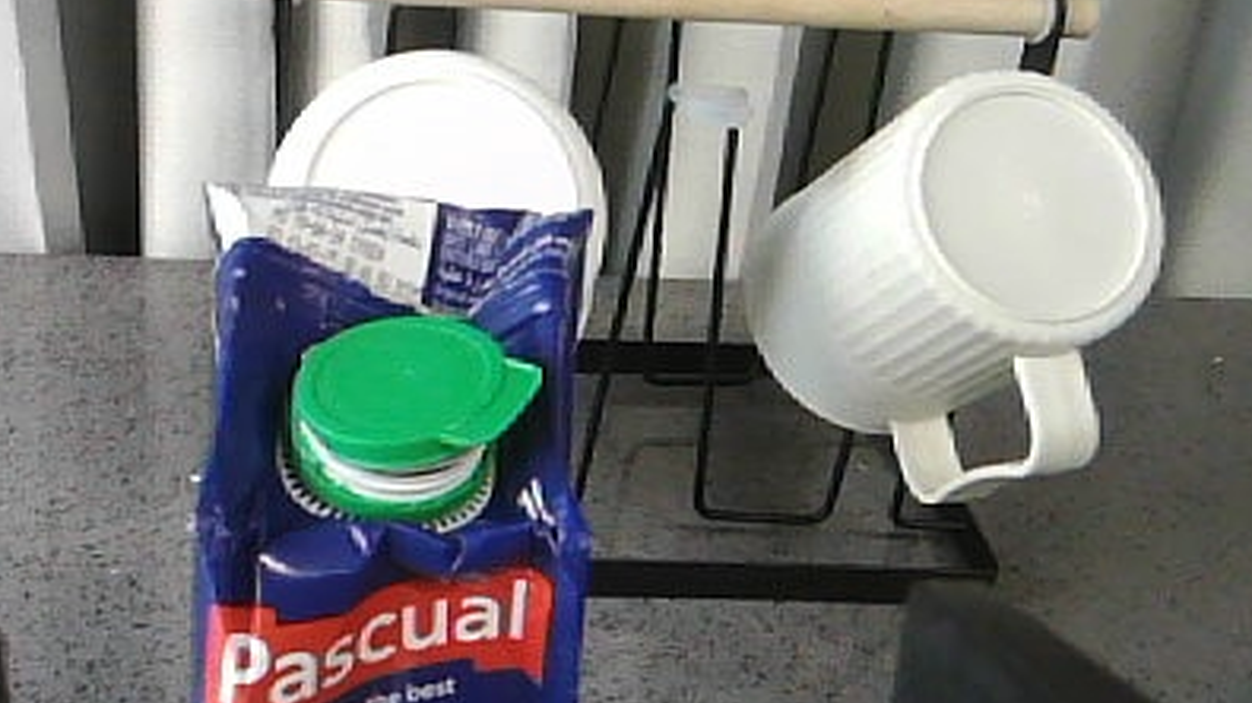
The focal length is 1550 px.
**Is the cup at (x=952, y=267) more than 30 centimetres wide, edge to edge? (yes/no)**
no

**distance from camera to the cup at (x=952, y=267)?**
38.5 centimetres

